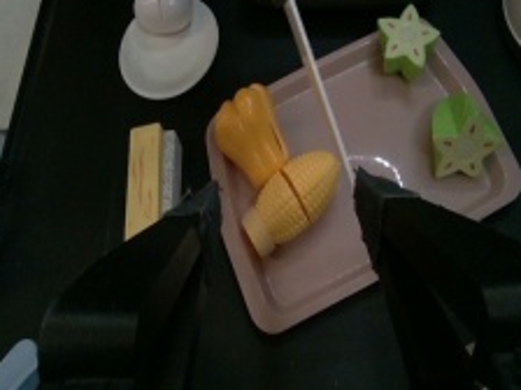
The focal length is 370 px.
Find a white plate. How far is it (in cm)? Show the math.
Location: (154, 54)
Endpoints: (121, 72), (216, 34)
Apparent span = sqrt((216 - 121)^2 + (72 - 34)^2) = 102 px
True span ≈ 9.1 cm
Depth = focal length * true span / apparent span = 370 * 9.1 / 102 = 33.0 cm
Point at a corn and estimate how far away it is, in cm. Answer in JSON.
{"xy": [294, 203], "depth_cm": 24.5}
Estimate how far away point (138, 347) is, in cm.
7.0
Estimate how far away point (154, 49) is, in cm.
34.4
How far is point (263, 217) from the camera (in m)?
0.249
